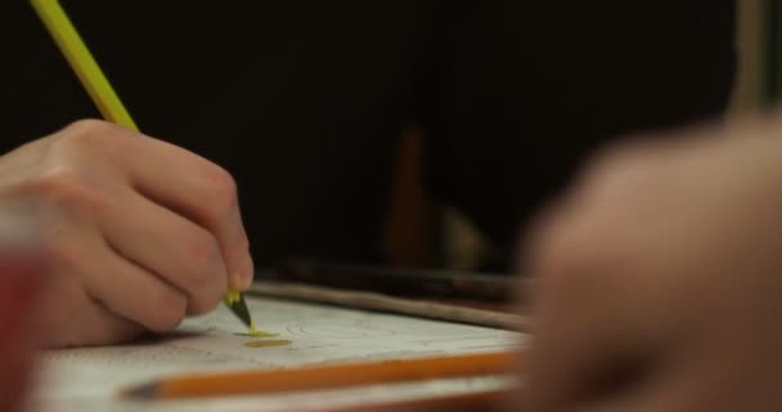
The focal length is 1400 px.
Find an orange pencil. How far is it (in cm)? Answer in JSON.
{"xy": [323, 375], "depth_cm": 40.9}
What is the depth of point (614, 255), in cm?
32.9
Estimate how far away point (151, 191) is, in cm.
53.8
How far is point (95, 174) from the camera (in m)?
0.53
